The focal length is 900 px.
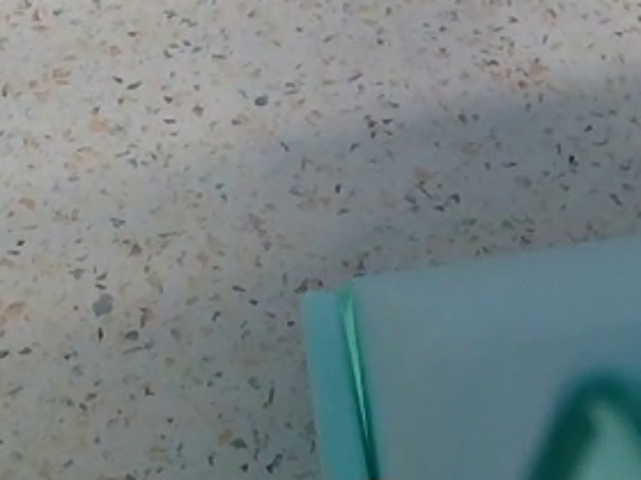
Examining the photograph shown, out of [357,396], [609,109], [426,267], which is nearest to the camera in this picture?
[357,396]

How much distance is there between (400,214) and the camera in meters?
0.206

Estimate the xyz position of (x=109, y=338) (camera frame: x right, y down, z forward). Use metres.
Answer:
(-0.044, 0.021, 0.194)

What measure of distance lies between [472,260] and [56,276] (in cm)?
9.1

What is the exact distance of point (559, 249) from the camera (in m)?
0.198

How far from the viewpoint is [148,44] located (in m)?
0.232

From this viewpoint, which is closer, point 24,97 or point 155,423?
point 155,423

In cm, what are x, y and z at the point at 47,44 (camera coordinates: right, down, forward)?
(-6.9, -5.0, 23.2)

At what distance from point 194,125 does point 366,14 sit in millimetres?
55

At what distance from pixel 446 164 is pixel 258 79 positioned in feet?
0.172

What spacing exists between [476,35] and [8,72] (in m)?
0.119

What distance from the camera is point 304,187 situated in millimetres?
210

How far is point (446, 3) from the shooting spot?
0.236 m

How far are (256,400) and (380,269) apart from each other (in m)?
0.039

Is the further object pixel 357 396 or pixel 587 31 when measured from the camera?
pixel 587 31

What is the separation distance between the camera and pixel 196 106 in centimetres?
22.2

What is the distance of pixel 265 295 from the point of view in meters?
0.197

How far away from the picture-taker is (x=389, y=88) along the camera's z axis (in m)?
0.223

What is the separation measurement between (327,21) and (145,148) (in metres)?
0.058

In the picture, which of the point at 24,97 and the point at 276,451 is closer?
the point at 276,451

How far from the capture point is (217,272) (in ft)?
0.658

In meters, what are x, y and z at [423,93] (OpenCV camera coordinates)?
(0.026, -0.037, 0.222)

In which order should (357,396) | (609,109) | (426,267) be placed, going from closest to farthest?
(357,396)
(426,267)
(609,109)
